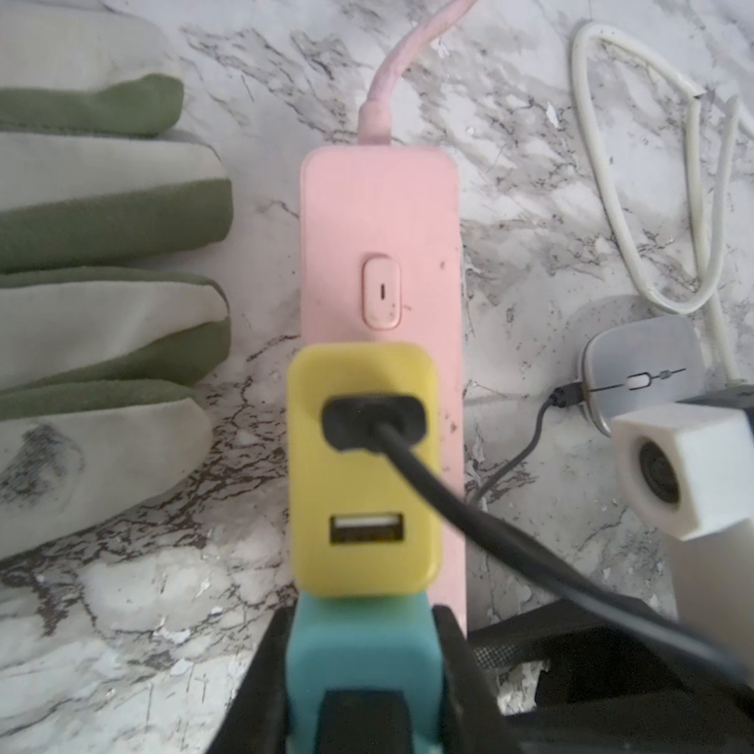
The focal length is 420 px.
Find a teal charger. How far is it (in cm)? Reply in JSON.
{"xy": [363, 643], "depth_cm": 6.7}
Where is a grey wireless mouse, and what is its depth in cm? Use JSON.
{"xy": [643, 372], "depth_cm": 22.0}
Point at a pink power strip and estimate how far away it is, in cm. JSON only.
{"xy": [379, 229], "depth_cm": 11.0}
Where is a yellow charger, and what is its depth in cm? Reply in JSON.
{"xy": [363, 470], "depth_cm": 6.9}
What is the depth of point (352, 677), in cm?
6.7
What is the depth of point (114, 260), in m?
0.12
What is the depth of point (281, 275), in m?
0.15
